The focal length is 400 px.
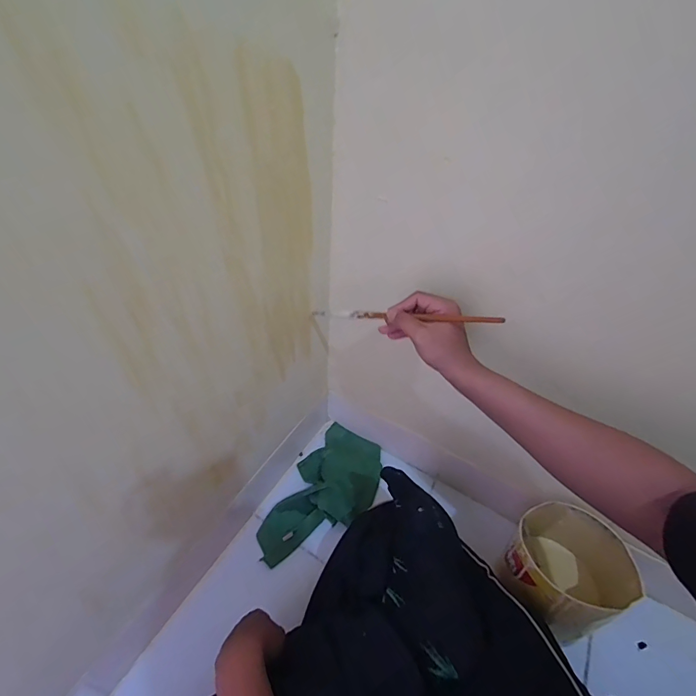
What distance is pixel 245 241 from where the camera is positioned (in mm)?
451

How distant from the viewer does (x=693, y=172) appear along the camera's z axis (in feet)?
1.102

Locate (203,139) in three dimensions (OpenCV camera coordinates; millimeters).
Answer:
(-130, -188, 353)

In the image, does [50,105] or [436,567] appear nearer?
[50,105]

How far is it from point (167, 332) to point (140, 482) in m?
0.176

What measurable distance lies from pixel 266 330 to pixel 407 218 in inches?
9.78

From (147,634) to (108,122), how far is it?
25.67 inches

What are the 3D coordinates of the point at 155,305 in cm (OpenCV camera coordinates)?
(-18.4, -4.1, 37.8)

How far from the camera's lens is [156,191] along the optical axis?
1.090ft

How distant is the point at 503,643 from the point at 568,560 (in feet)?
0.868

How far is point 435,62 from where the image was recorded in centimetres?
43.3

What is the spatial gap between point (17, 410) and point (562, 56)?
22.19 inches

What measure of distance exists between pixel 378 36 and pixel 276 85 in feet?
0.460

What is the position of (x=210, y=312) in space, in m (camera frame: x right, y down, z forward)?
(-0.155, -0.041, 0.448)

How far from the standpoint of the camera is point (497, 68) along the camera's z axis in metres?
0.407

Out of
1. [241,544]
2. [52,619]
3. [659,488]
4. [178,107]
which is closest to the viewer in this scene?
[178,107]

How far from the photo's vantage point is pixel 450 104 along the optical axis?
0.448 m

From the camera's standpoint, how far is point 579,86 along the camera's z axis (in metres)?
0.376

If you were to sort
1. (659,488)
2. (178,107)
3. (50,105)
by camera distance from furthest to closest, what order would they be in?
(659,488), (178,107), (50,105)

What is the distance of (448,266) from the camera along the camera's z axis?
21.84 inches

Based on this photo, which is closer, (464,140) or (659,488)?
(659,488)

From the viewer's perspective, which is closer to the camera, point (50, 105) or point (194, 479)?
point (50, 105)

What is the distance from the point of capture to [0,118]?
0.232 metres
